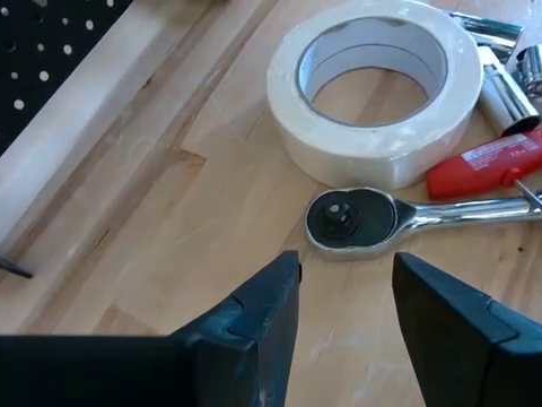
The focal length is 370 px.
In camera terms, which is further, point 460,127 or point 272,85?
point 272,85

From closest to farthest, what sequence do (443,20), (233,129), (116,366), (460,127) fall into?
(116,366) → (460,127) → (443,20) → (233,129)

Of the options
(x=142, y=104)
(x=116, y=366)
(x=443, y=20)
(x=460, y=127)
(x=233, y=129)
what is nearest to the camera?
(x=116, y=366)

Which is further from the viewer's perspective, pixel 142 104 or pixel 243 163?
pixel 142 104

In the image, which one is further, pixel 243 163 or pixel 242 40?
pixel 242 40

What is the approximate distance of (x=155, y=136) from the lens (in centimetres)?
25.9

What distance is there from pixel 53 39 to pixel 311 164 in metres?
0.203

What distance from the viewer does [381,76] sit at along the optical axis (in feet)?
0.771

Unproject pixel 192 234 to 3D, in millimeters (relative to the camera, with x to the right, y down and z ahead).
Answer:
(-45, 18, 216)

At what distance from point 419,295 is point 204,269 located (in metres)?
0.143

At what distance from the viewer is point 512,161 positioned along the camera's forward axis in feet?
0.559

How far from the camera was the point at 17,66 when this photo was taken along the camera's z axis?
0.807 ft

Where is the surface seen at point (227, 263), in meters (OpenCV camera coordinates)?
(-0.023, 0.033, 0.203)

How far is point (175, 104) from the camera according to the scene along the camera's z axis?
10.56 inches

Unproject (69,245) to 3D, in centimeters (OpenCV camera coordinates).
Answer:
(-12.3, 2.6, 23.4)

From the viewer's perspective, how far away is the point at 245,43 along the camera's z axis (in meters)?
0.281

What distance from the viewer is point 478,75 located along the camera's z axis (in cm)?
17.5

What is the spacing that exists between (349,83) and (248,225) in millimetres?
116

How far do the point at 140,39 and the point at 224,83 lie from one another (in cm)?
10.1

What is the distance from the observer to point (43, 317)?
0.706ft

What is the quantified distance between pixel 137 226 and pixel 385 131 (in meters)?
0.154

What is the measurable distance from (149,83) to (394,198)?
207 mm

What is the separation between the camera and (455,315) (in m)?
0.064
